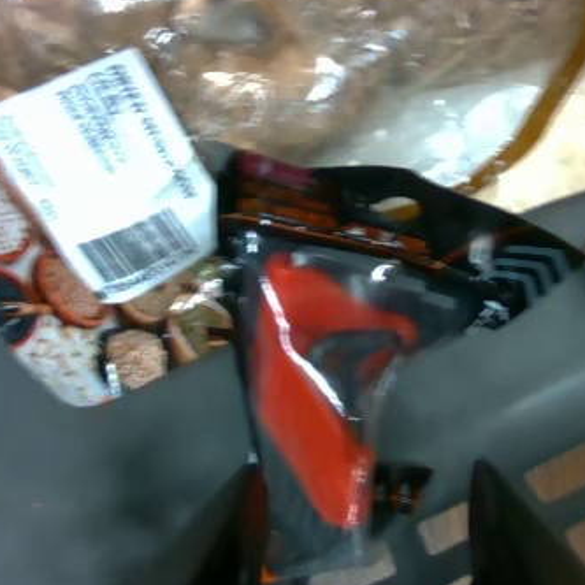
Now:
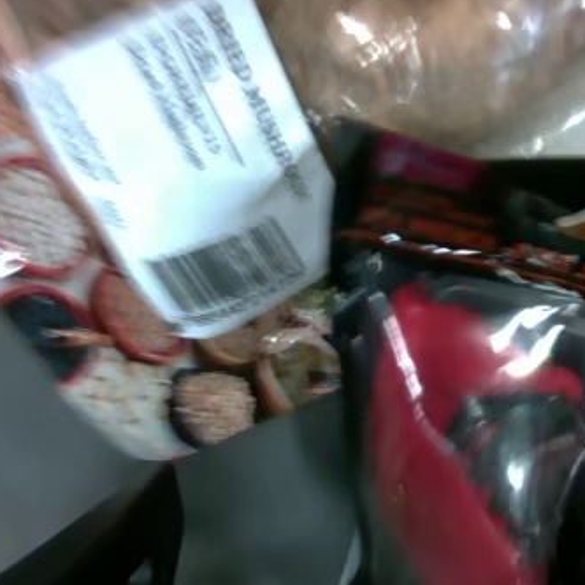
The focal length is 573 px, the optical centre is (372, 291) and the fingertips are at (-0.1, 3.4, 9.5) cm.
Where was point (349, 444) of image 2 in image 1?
[240, 378]
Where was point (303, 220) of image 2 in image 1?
[191, 210]
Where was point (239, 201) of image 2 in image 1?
[143, 196]
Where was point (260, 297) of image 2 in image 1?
[165, 268]
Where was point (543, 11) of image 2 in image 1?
[344, 63]
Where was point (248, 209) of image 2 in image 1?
[150, 202]
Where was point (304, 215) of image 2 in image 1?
[192, 206]
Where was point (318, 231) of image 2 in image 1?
[206, 217]
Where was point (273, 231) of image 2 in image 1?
[170, 217]
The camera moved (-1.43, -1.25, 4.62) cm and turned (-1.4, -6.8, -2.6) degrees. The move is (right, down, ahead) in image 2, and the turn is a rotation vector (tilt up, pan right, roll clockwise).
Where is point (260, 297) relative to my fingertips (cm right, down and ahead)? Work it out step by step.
In image 1: (165, 268)
Lens distortion: small
Corrected for the turn = (165, 268) rotated by (1.4, 6.8, 2.6) degrees = (240, 247)
Parallax in y = 247 − 297 = -50 px
Pixels from centre = 247 − 291 = -44 px
Depth = (focal length × move down − pixels from centre × move ahead) ÷ parallax = (573 × (-1.25) − (-44) × 4.62) ÷ (-50) = (-716.25 − (-203.28)) ÷ (-50) = -512.97 ÷ (-50) = 10.3 cm
Right of the camera = (x − centre x) × depth ÷ focal length = (260 − 372) × 10.3 ÷ 573 = -2.0 cm
Down from the camera = (y − centre y) × depth ÷ focal length = (297 − 291) × 10.3 ÷ 573 = 0.1 cm
Offset = (right, down, depth) − fingertips = (-2.0, 0.1, 10.3) − (-0.1, 3.4, 9.5) = (-1.9, -3.3, 0.8) cm
Between the fingers? no
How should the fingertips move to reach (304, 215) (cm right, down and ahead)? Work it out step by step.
In image 1: (192, 206)
Lens distortion: small, but the point shifts too little to triangulate reliably
Depth ≈ 10.4 cm
Right of the camera = (x − centre x) × depth ÷ focal length = (304 − 372) × 10.4 ÷ 573 = -1.2 cm
Down from the camera = (y − centre y) × depth ÷ focal length = (215 − 291) × 10.4 ÷ 573 = -1.4 cm
Offset = (right, down, depth) − fingertips = (-1.2, -1.4, 10.4) − (-0.1, 3.4, 9.5) = (-1.1, -4.8, 0.9) cm
Between the fingers? no
